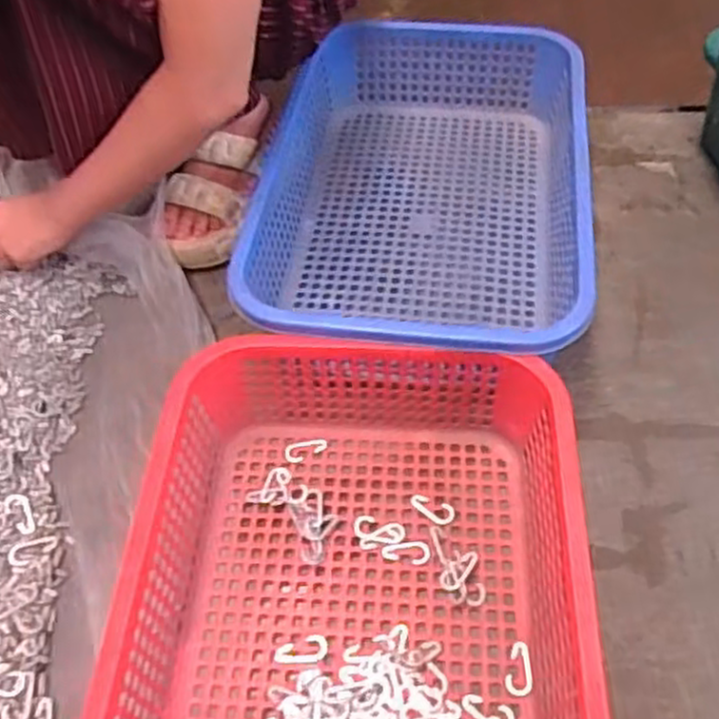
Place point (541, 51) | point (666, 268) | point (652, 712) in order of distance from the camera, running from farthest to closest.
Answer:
point (541, 51) > point (666, 268) > point (652, 712)

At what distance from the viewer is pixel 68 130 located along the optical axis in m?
0.65

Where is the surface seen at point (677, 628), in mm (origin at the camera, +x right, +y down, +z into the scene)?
(236, 199, 563)

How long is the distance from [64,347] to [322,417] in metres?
0.27

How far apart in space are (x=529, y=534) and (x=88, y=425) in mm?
392

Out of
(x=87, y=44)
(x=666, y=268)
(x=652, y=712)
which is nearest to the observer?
(x=652, y=712)

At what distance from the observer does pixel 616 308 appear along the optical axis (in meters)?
0.74

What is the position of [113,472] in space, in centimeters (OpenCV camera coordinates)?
(-20.6, 9.5, 63.9)

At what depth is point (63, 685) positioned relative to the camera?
554mm

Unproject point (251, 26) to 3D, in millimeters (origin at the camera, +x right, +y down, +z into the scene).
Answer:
(-85, -263, 599)

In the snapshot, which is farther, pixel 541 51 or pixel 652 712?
pixel 541 51

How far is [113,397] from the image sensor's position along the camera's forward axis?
676 millimetres

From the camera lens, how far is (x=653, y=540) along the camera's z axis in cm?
60.2

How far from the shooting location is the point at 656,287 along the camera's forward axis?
29.67 inches

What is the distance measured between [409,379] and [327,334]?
0.261 feet

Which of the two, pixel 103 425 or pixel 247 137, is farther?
pixel 247 137

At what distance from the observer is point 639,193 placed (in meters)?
0.83

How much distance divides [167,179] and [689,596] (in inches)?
23.48

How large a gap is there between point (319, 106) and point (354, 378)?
413 mm

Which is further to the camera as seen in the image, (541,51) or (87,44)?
(541,51)

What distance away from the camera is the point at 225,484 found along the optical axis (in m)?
0.64

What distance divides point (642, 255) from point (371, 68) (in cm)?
38.2

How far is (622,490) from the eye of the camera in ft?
2.06
